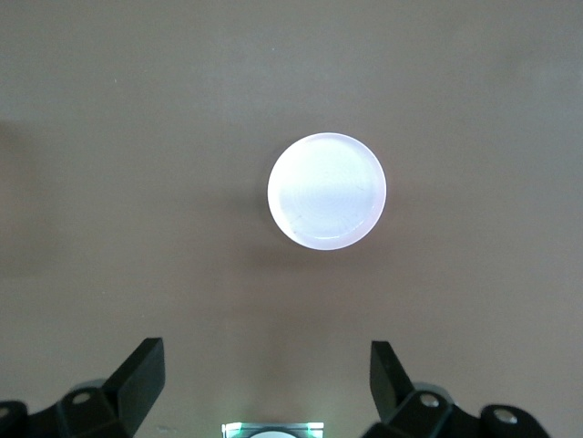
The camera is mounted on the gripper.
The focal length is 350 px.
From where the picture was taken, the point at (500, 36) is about 20.2 inches away.
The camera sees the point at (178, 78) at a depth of 20.6 inches.
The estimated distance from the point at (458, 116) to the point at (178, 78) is 16.9 inches.
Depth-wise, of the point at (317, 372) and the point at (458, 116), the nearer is the point at (458, 116).
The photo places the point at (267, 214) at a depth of 22.6 inches.
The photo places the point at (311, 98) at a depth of 20.9 inches.
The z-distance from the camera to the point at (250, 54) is 20.3 inches.
